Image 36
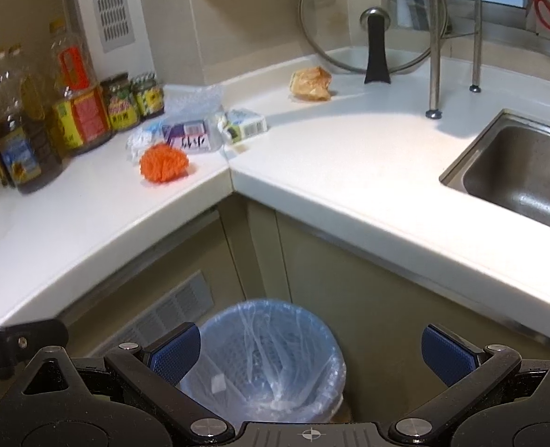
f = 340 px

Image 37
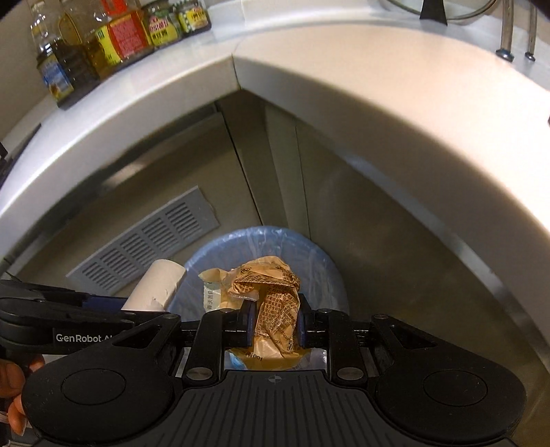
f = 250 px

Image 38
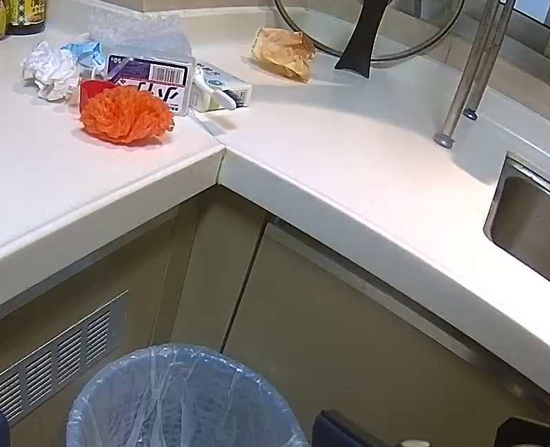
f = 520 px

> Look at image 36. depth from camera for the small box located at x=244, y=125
52.9 cm.
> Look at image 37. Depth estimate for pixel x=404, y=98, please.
10.1 cm.
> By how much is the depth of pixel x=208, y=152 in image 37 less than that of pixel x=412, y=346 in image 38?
17.8 cm.
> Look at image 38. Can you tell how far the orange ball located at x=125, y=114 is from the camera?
40.1 cm.
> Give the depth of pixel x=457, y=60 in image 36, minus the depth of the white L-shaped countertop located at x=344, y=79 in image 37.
56.3 cm.
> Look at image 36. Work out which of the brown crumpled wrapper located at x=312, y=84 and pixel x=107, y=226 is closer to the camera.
Pixel x=107, y=226.
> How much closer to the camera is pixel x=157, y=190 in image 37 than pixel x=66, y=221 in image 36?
16.0 cm.
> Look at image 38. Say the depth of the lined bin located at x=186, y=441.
61.0 cm.
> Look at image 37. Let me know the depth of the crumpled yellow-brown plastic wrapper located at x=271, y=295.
12.2 cm.
